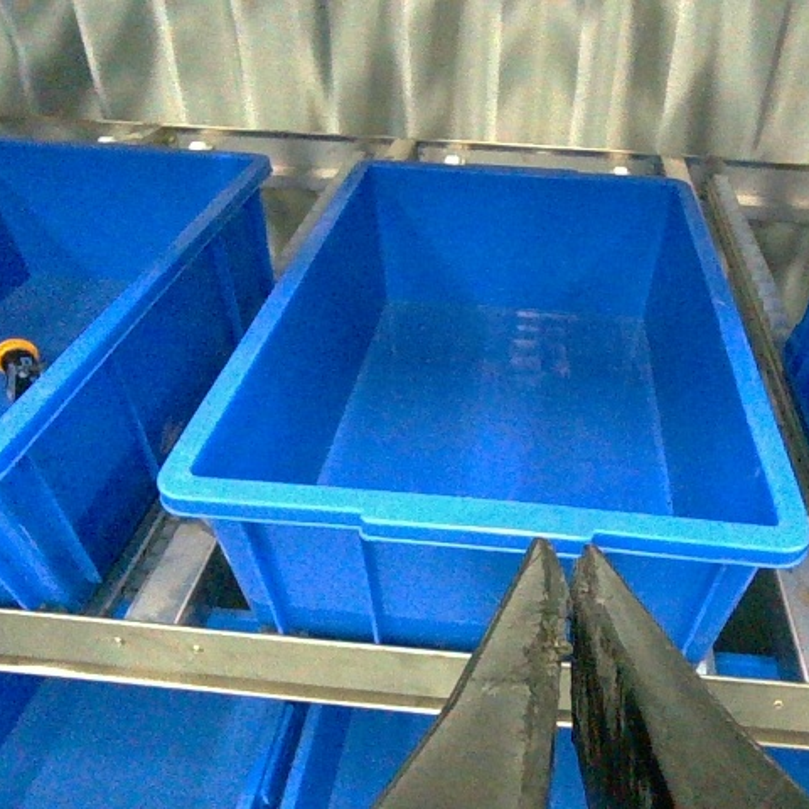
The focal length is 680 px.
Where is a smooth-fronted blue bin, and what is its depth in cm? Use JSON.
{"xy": [498, 358], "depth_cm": 69.1}
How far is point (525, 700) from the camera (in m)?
0.06
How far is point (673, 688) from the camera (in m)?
0.06
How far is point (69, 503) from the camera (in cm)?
40.3
